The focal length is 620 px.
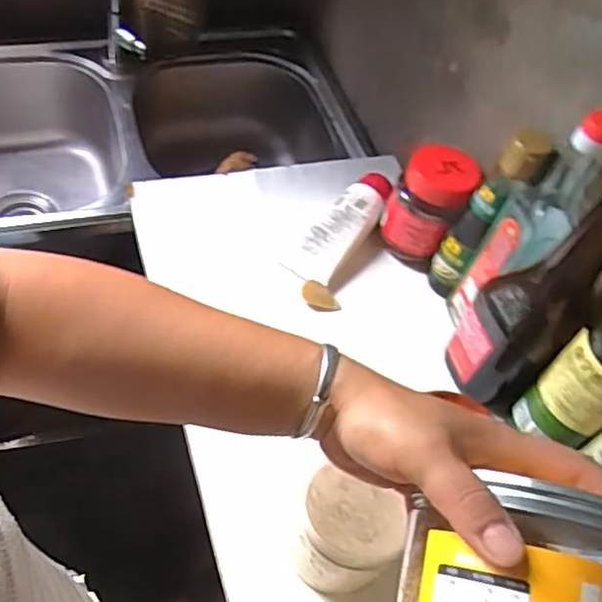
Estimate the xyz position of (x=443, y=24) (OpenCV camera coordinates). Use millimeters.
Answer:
(151, -304, 759)

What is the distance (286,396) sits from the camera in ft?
1.006

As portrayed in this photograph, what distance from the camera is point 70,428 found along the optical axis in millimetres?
1150

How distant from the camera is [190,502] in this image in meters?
1.226

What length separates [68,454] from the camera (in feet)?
3.811

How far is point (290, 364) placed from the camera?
309 millimetres

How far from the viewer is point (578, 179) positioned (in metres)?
0.584

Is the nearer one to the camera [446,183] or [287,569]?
[287,569]

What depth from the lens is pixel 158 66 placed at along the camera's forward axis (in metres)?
0.967

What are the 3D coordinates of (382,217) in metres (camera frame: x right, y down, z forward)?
(0.088, -0.093, 0.756)

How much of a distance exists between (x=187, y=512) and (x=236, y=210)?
72.2cm

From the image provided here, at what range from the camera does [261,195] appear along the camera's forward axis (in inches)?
31.07

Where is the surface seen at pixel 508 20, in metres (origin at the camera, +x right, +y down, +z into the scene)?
(0.194, -0.268, 0.671)

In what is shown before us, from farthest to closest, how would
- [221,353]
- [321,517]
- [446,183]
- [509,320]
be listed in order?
[446,183]
[509,320]
[321,517]
[221,353]

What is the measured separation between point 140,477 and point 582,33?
1.014 metres

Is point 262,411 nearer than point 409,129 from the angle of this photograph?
Yes

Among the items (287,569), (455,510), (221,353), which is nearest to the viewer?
(455,510)

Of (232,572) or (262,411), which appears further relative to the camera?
(232,572)

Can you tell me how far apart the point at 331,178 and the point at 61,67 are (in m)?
0.461

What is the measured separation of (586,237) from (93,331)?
397 millimetres

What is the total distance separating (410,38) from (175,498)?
0.909 m

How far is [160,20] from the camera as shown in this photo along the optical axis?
3.230 ft

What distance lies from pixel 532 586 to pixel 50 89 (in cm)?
96.0
